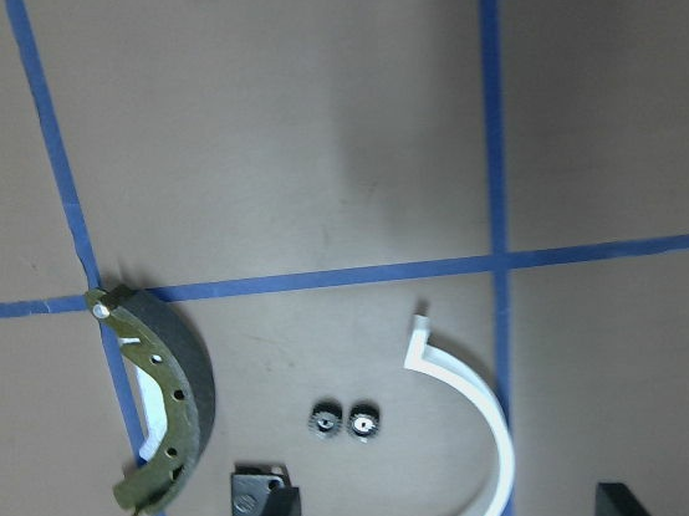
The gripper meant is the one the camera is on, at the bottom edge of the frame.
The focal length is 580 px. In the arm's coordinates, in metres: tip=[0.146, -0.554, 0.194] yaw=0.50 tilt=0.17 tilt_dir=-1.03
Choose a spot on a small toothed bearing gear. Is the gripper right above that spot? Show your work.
Small toothed bearing gear: pixel (325, 423)
Where the gripper would land: (420, 302)
Gap right in the image: about -0.063 m
Gap up in the image: about -0.080 m
Image right, in the arm's axes = (cos(yaw), sin(yaw)) = (cos(0.50), sin(0.50)) = (0.878, 0.479)
Image up, in the arm's axes = (-sin(yaw), cos(yaw)) = (-0.479, 0.878)
Move = gap right * image right + gap up * image up = -0.063 * (0.878, 0.479) + (-0.080) * (-0.479, 0.878) = (-0.017, -0.100) m
Target = tip + move = (0.146, -0.554) + (-0.017, -0.100) = (0.129, -0.654) m
Distance to move = sqrt((-0.017)^2 + (-0.100)^2) = 0.101 m
Lined up (within 0.02 m)? 0.101 >= 0.02, so no
